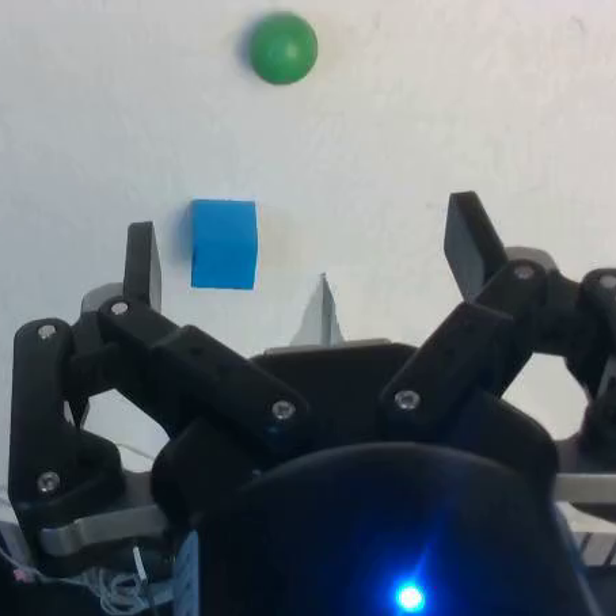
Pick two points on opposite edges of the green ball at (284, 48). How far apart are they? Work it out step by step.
Physical span: about 4.1 cm
Edges: (250, 48), (316, 48)
Span in pixels = 316 - 250 = 66 px
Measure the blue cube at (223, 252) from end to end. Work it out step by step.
Physical span: about 6.7 cm
Edges: (223, 201), (223, 288)
Span in pixels = 288 - 201 = 87 px
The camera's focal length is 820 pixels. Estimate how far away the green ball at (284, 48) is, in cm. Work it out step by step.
Depth = focal length * physical span / span in pixels = 820 * 4.1 / 66 = 50.9 cm
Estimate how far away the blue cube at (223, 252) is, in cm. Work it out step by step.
Depth = focal length * physical span / span in pixels = 820 * 6.7 / 87 = 63.1 cm
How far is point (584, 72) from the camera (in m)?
0.562
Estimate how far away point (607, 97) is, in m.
0.574
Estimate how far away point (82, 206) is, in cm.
64.6
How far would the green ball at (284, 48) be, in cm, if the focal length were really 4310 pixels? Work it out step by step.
Depth = focal length * physical span / span in pixels = 4310 * 4.1 / 66 = 267.7 cm
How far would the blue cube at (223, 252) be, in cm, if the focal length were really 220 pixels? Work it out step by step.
Depth = focal length * physical span / span in pixels = 220 * 6.7 / 87 = 16.9 cm
